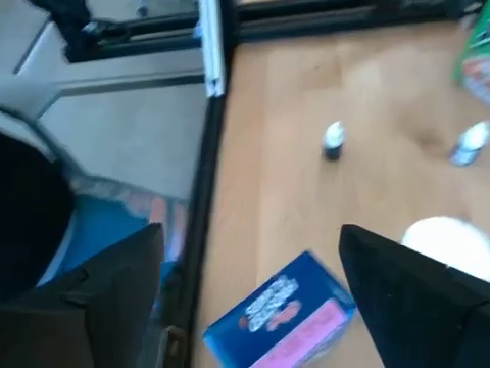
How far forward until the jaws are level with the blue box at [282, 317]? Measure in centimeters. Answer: Approximately 3.6 centimeters.
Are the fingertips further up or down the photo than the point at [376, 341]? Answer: Up.
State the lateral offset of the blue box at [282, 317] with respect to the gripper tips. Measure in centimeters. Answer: Right by 1.9 centimeters.
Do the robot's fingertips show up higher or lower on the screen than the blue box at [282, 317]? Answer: Higher.
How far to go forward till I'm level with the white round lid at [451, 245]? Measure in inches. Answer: Approximately 2.5 inches.
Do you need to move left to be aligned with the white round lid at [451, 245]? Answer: Nope.
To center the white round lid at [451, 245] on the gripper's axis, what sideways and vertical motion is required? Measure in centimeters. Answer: Right by 11.6 centimeters and down by 4.2 centimeters.
